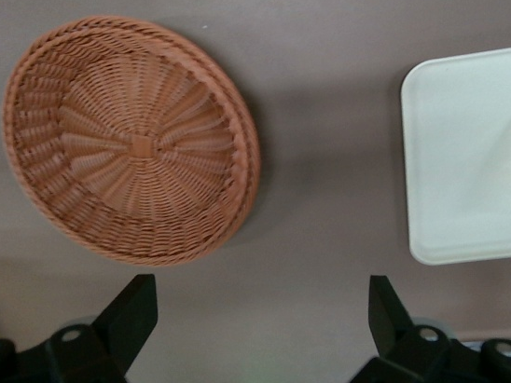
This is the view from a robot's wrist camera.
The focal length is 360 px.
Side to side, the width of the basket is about two hundred eighty-eight millimetres.
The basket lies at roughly four hundred forty-two millimetres from the camera.
